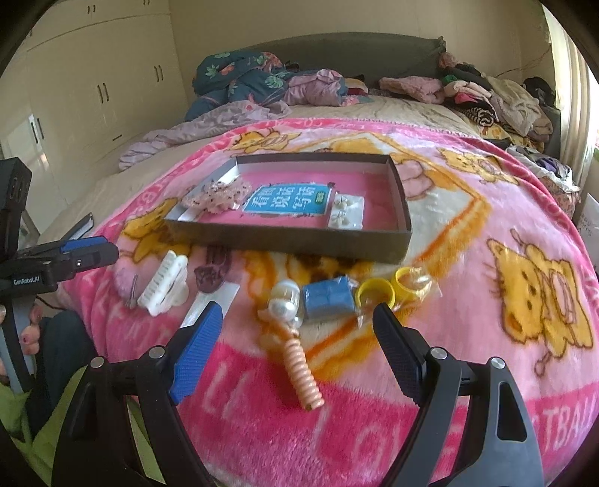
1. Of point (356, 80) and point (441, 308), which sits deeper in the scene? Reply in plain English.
Between point (441, 308) and point (356, 80), the one that lies farther from the camera is point (356, 80).
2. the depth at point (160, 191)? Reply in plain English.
In camera coordinates, point (160, 191) has a depth of 458 millimetres.
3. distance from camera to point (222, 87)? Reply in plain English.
Point (222, 87) appears at a camera distance of 1141 millimetres.
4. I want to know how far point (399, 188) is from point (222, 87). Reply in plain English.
Taking depth into account, point (399, 188) and point (222, 87) are 1403 millimetres apart.
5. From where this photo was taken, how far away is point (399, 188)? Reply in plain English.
The image puts point (399, 188) at a depth of 281 millimetres.
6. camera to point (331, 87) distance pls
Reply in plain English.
From the lens, point (331, 87) is about 1038 millimetres away.
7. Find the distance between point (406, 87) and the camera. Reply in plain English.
Point (406, 87) is at a depth of 1177 millimetres.
